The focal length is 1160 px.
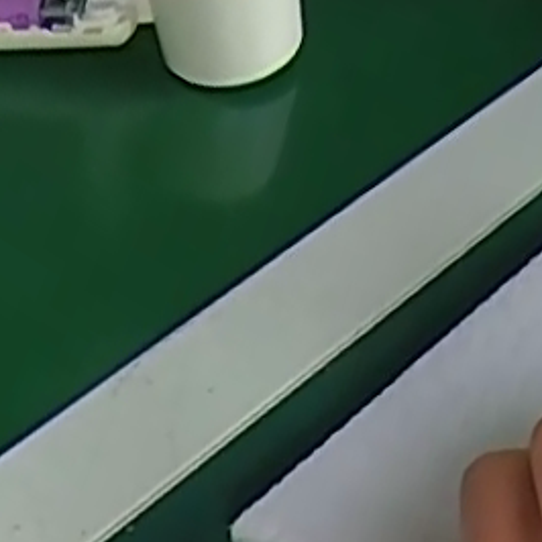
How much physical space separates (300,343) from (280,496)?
6.4 cm

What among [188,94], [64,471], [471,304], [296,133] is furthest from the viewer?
[296,133]

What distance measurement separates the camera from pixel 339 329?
366 millimetres

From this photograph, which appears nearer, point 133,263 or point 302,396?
point 302,396

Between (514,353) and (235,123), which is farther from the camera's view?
(235,123)

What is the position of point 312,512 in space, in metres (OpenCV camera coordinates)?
(0.011, 0.064, 0.303)

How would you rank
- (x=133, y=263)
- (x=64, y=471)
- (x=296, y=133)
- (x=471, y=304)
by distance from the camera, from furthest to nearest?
(x=296, y=133) > (x=133, y=263) > (x=471, y=304) > (x=64, y=471)

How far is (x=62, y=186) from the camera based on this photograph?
1.603 feet

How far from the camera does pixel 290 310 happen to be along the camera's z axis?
0.37 m

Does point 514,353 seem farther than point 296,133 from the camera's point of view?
No

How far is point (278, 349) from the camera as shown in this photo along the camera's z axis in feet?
1.16

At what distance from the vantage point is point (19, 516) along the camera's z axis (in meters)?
0.31

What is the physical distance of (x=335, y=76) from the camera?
0.88m

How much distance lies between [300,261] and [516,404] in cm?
8.6

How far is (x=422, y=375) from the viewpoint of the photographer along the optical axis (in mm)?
335

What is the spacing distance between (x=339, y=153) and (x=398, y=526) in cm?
68.3

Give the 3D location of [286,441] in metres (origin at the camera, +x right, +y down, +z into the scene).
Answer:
(0.004, 0.048, 0.328)

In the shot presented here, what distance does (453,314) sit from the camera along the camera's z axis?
35.7 cm

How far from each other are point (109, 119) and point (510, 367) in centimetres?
20.4

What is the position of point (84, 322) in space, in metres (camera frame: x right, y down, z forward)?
(-0.087, 0.024, 0.533)

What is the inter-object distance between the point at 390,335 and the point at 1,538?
0.13m

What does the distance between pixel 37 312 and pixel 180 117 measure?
13.2cm

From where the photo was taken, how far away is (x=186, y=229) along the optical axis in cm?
49.9
